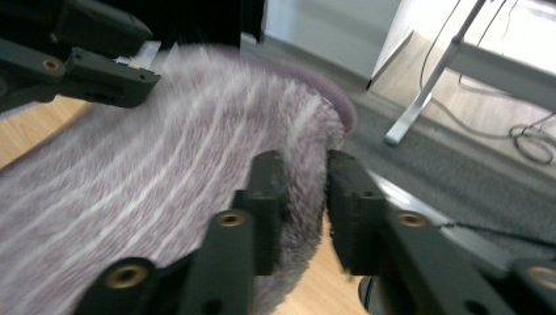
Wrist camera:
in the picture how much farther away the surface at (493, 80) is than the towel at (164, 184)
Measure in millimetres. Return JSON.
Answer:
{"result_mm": 1135}
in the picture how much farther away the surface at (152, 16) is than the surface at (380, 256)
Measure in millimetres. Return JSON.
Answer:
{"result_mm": 1216}
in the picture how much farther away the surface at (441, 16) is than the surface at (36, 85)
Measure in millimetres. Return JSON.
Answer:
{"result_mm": 1726}
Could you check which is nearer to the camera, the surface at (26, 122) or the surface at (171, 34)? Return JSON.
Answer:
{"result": "surface at (26, 122)"}
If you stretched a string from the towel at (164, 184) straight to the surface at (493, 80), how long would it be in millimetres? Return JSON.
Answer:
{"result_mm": 1589}
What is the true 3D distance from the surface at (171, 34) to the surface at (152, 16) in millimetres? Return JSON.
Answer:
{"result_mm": 134}
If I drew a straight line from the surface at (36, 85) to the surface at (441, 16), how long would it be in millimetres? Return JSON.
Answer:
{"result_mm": 2262}
